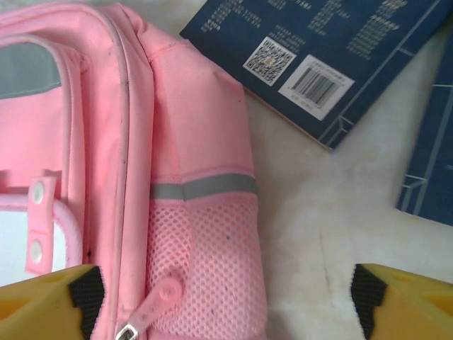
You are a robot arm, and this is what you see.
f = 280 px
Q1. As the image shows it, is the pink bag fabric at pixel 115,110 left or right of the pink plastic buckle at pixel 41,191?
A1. right

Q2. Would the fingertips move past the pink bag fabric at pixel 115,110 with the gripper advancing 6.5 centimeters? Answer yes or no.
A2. no

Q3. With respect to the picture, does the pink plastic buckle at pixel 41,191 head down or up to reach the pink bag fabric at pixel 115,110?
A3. up

